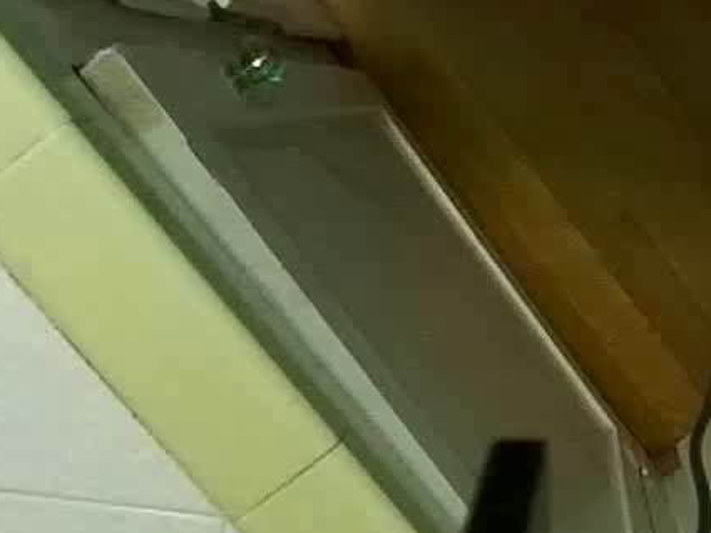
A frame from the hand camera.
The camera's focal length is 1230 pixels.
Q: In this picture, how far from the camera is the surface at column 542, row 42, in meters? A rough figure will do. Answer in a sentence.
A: Along the camera's viewing axis, the surface at column 542, row 42 is 1.39 m out.
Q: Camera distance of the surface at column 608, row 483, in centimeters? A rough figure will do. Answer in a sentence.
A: From the viewpoint of this photo, the surface at column 608, row 483 is 109 cm away.
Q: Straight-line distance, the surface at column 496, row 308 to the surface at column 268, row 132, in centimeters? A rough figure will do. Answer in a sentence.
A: The vector from the surface at column 496, row 308 to the surface at column 268, row 132 has a length of 46 cm.
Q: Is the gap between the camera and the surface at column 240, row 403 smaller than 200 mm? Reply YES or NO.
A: NO
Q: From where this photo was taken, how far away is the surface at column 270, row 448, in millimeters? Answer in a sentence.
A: The surface at column 270, row 448 lies at roughly 497 mm from the camera.
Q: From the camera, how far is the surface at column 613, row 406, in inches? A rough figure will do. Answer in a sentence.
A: The range from the camera to the surface at column 613, row 406 is 56 in.
